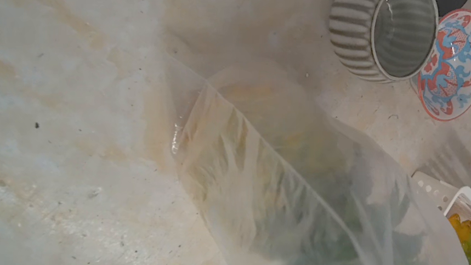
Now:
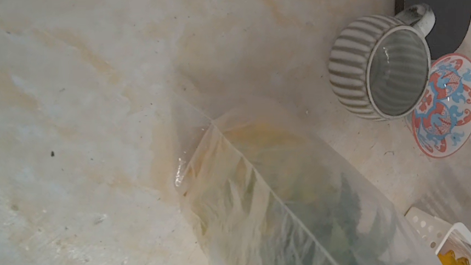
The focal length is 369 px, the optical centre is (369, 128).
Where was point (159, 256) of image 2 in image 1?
[160, 228]
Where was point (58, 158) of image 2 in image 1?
[44, 130]
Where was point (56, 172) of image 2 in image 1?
[43, 144]
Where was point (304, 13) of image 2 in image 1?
out of view
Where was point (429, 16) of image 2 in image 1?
out of view
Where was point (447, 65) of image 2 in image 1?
[453, 22]
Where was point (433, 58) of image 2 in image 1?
[441, 15]
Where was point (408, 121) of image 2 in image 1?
[414, 83]
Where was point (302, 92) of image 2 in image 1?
[302, 54]
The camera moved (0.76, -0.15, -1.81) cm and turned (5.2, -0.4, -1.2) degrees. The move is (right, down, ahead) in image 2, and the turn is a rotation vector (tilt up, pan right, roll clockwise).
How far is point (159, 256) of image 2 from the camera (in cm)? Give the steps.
In image 1: (160, 228)
Lens distortion: small, but non-square pixels can throw off triangulation
Depth ~ 34.1 cm
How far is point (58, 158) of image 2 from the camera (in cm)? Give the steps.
In image 1: (44, 130)
Lens distortion: small
With the camera's turn undone = (44, 130) rotated by (-5.2, 0.4, 1.2) degrees = (47, 157)
Disparity in x = 47 - 58 = -11 px
Pixels from centre = 47 - 369 = -322 px
Depth = (focal length * move right - pixels from centre * move ahead) / disparity = (369 * 0.76 - (-322) * (-1.81)) / (-11) = (280.44 - 582.82) / (-11) = -302.38 / (-11) = 27.5 cm
